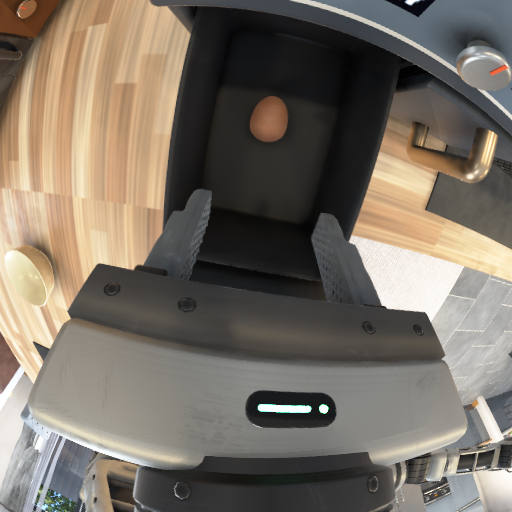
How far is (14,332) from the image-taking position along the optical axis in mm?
578

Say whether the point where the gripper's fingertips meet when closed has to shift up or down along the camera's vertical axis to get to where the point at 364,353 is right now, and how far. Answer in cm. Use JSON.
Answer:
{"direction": "down", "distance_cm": 5.0}

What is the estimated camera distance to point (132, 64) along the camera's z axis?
0.856 feet

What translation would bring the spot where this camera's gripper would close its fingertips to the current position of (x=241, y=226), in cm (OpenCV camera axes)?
(-2.3, -1.1, 15.0)

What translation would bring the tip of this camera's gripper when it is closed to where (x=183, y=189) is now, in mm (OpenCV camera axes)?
(-77, -41, 86)

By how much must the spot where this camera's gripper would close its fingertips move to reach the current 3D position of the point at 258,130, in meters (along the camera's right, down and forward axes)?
(-0.002, -0.114, 0.104)

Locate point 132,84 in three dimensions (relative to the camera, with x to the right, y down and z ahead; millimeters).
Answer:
(-181, -251, 277)

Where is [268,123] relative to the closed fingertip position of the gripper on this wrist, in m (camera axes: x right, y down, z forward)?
(0.008, -0.119, 0.096)

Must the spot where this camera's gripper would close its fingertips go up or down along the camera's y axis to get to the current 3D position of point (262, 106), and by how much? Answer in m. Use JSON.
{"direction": "up", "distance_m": 0.140}

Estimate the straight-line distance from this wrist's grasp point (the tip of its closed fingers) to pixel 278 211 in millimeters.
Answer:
193

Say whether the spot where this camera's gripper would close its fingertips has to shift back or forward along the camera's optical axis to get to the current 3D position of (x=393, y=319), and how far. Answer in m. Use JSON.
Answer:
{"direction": "back", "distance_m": 0.081}

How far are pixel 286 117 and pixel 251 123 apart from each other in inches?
1.59

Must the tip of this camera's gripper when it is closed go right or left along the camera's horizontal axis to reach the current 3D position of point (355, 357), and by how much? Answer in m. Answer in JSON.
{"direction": "right", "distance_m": 0.020}

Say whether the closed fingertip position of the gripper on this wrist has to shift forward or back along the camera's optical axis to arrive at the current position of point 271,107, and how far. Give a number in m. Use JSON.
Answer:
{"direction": "forward", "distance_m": 0.090}

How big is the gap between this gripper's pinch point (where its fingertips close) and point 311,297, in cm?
10.4

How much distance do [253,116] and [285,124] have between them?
0.122 ft

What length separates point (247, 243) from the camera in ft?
0.866

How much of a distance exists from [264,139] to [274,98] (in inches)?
1.98

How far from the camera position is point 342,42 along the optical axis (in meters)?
0.203

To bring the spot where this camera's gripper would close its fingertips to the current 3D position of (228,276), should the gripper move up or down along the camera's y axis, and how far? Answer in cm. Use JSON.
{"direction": "down", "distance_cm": 4.3}
